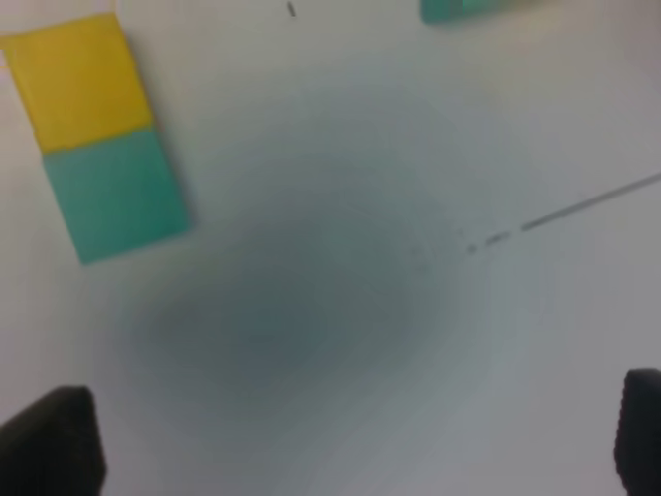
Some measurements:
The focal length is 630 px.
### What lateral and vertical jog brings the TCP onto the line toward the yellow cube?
91 mm to the left / 45 mm up.

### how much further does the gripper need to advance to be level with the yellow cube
138 mm.

